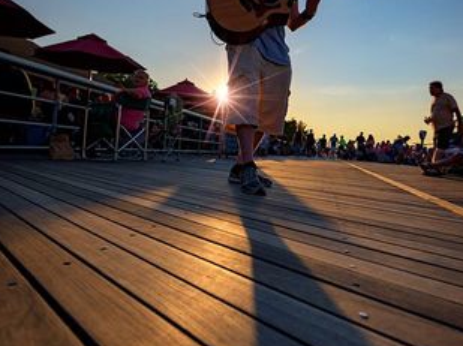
The depth at the acoustic guitar near (267, 12) is 2.74 metres.
The camera sees the surface at (243, 32) at a depth of 2.71 metres.
The photo places the surface at (253, 83) at a depth of 2.73 metres.
The white shorts near (256, 90) lie at a distance from the man playing guitar near (262, 51) of about 0.24 metres.
From the viewpoint of this photo, the white shorts near (256, 90) are 2.73 metres away.
The man playing guitar near (262, 51) appears at a camera distance of 2.76 metres.
